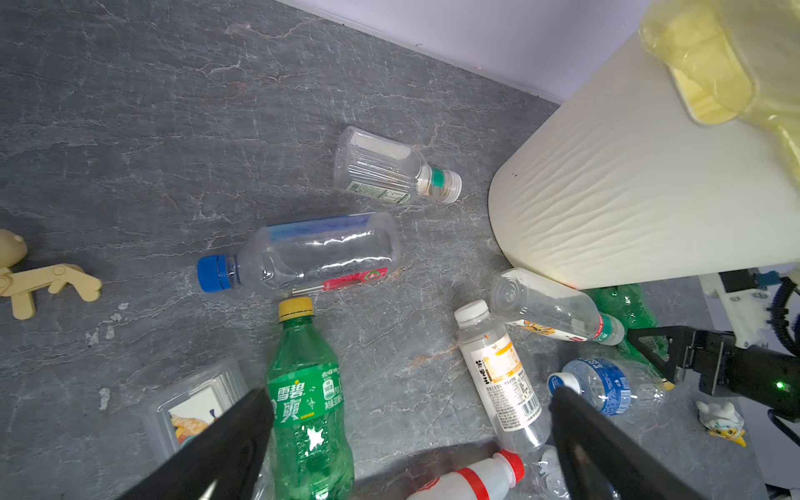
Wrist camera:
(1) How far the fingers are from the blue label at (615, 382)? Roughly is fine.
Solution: It measures 376 mm.
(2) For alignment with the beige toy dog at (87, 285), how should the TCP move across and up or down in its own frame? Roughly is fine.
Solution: Shift 258 mm left and 42 mm down.
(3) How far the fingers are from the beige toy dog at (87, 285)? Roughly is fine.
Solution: It measures 294 mm.
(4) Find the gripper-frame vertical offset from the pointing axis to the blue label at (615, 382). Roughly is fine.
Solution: It's 207 mm down.
